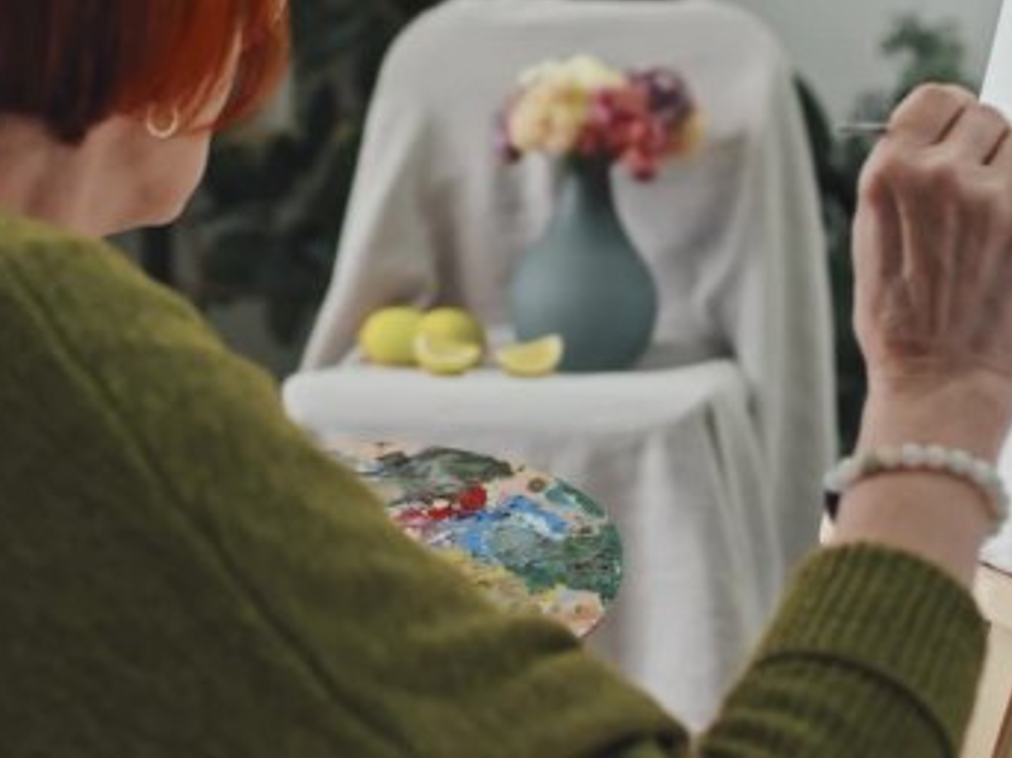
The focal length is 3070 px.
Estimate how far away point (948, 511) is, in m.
1.493
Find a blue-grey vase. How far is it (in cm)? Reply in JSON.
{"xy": [585, 278], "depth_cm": 264.8}
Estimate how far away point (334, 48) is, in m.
3.142
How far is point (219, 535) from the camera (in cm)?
135.0
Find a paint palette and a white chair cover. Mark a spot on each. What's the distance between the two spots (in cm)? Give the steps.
Paint palette: at (500, 526), depth: about 186.6 cm
White chair cover: at (706, 361), depth: about 271.3 cm
Gap across the image: about 20.4 cm
Depth gap = 271.3 - 186.6 = 84.7 cm
Total distance = sqrt(gap across the image^2 + depth gap^2) = sqrt(20.4^2 + 84.7^2) = 87.1 cm
